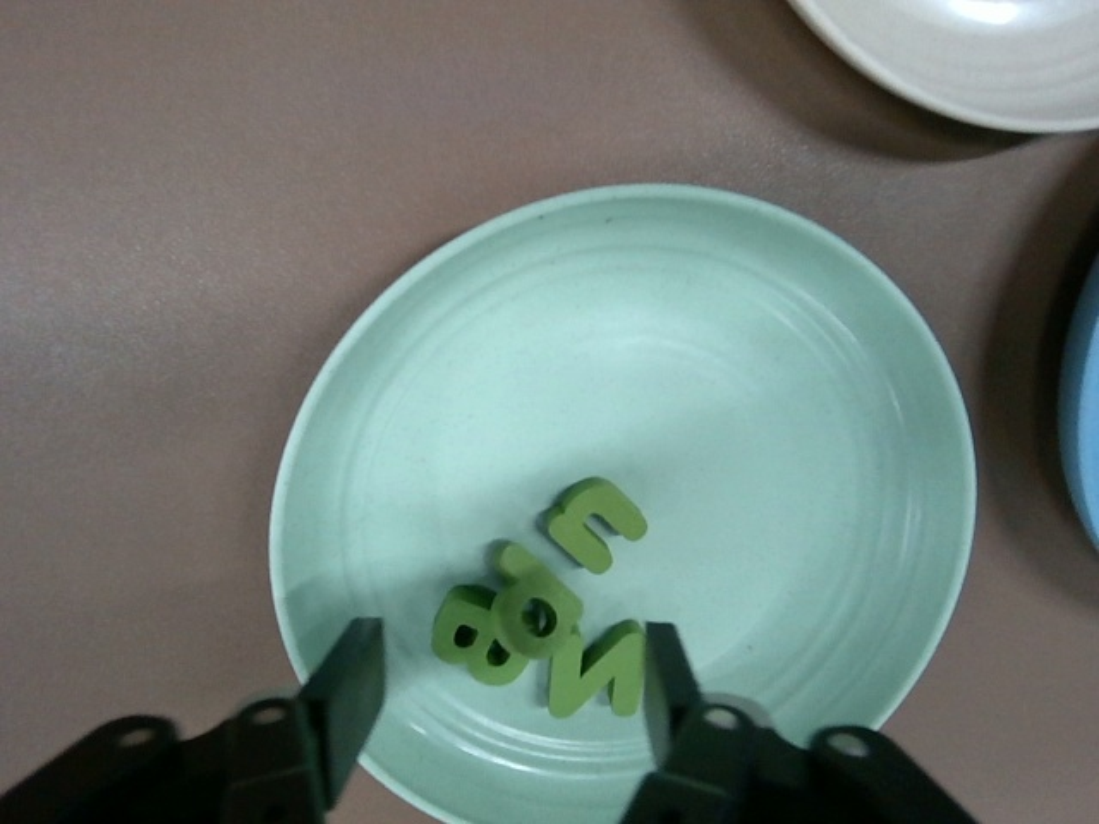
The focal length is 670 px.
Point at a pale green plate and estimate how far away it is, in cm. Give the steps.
Position in the image: (684, 344)
Edges: (278, 619), (950, 375)
Size in pixels = √((950 - 278)² + (619 - 375)²) = 715 px
Real size ≈ 19.3 cm
Distance = focal length · real size / size in pixels = 670 · 19.3 / 715 = 18.1 cm
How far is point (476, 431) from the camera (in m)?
0.192
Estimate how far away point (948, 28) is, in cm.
18.0
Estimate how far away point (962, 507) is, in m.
0.194
